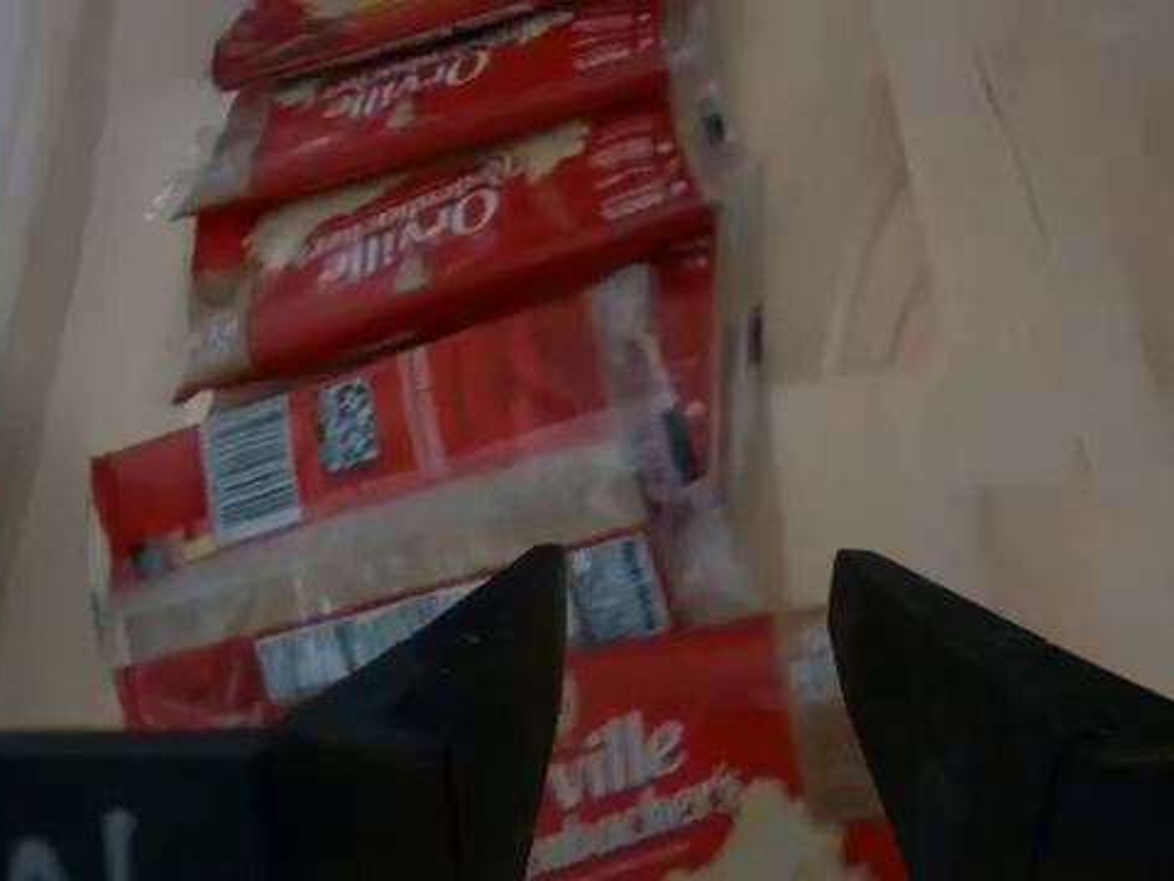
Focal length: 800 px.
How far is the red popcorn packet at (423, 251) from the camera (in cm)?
22.9
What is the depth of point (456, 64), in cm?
24.1
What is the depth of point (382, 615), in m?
0.194
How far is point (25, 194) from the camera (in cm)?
31.7
